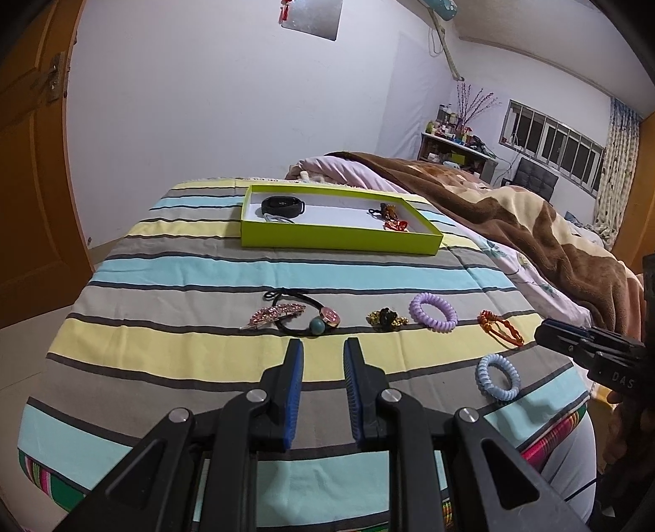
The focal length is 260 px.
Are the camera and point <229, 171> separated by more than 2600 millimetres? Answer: No
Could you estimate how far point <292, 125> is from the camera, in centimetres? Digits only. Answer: 136
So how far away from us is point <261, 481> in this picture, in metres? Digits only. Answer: 0.10
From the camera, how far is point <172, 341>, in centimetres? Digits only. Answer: 17
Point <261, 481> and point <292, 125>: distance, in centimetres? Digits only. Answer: 158
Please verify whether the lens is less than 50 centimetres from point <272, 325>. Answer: Yes
